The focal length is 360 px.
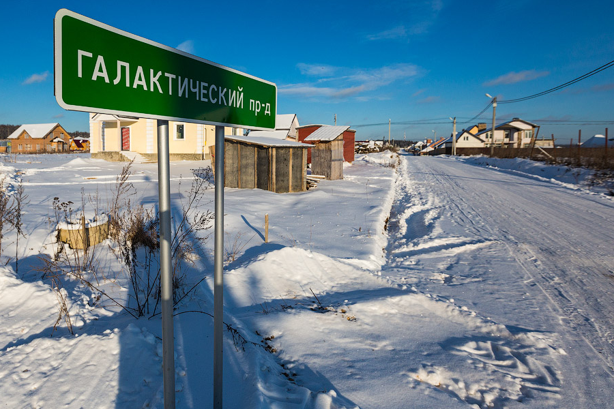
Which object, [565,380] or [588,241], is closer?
[565,380]

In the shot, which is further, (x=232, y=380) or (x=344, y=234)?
(x=344, y=234)

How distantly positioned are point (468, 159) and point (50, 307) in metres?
44.2

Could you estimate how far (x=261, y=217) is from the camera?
907 centimetres

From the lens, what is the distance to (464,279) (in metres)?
5.41

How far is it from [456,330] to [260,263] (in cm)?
261

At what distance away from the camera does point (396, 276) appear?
5491 mm

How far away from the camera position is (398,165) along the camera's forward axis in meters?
31.0

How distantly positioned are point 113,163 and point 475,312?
26.0m

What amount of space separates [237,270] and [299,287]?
2.92ft

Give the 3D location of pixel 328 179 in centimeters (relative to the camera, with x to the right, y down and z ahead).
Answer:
(108, -126, 1846)

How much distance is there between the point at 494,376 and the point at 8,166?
83.6 feet

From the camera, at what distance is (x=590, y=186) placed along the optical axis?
49.2ft

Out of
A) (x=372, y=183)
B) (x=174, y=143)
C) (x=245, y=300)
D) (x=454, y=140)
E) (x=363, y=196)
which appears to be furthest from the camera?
(x=454, y=140)

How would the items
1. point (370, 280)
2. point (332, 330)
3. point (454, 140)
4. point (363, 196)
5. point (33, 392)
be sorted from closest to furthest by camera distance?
point (33, 392) < point (332, 330) < point (370, 280) < point (363, 196) < point (454, 140)

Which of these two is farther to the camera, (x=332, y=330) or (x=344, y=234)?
(x=344, y=234)

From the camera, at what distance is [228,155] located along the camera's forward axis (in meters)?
14.3

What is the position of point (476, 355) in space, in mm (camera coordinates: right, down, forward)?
(1557, 1393, 3349)

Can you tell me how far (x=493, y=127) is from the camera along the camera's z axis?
49627 mm

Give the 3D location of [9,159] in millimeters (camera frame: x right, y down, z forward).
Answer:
(-24231, -3690, 28673)

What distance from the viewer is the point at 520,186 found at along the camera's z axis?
52.0 feet

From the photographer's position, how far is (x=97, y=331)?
10.1ft

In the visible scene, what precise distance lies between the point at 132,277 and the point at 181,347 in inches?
70.5
